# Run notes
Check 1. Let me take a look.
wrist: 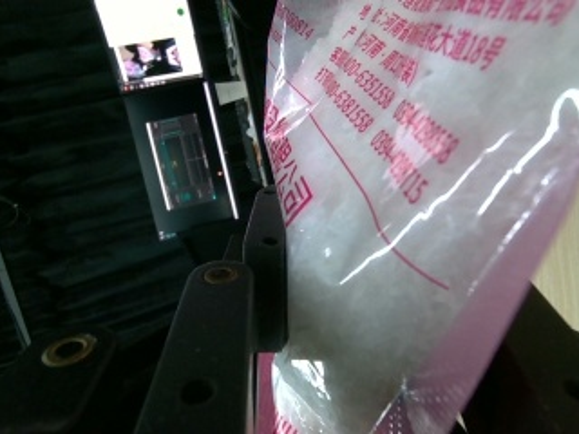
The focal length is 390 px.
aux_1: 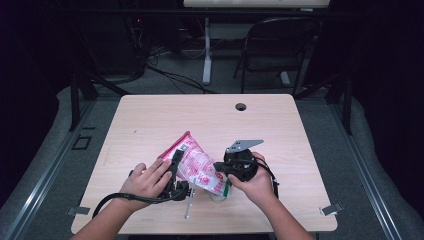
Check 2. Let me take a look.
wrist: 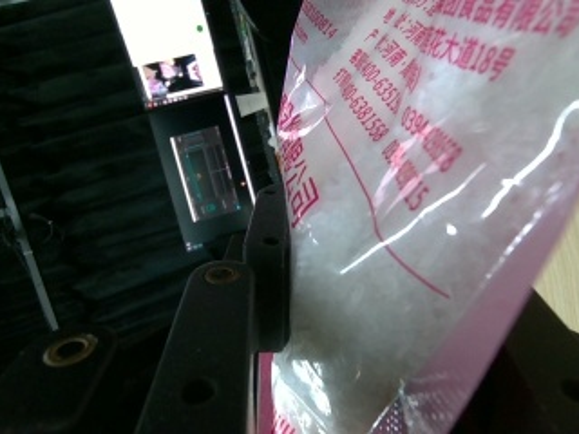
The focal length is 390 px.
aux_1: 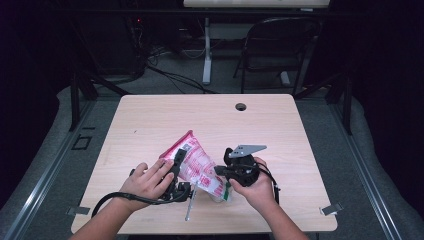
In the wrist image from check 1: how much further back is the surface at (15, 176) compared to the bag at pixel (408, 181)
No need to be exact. roughly 205 cm
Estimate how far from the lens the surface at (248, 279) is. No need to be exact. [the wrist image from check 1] roughly 8 cm
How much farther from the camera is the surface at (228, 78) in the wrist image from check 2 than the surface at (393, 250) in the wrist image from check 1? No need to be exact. 162 cm
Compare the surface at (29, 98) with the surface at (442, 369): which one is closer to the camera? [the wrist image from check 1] the surface at (442, 369)
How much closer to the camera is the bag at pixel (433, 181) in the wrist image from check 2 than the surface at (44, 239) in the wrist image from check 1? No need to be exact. 213 cm
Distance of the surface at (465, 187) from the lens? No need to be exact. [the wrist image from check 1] roughly 6 cm
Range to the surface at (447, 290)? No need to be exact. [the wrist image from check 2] roughly 6 cm
